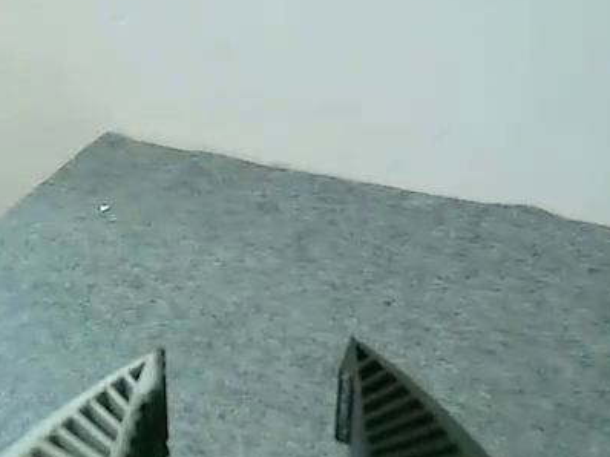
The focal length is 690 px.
the spot at <183, 355> z distance from camera: 40.3 cm.
distance from the spot at <247, 309> to the spot at <95, 131>: 29.5 cm.
farther item, the spot at <95, 131> vs the spot at <337, 189>: The spot at <95, 131>.
farther item, the spot at <362, 95> vs the spot at <247, 309>: The spot at <362, 95>.
Euclidean distance the spot at <362, 95> to the spot at <183, 355>: 22.9 cm.
the spot at <20, 235> distance from lens: 51.0 cm.
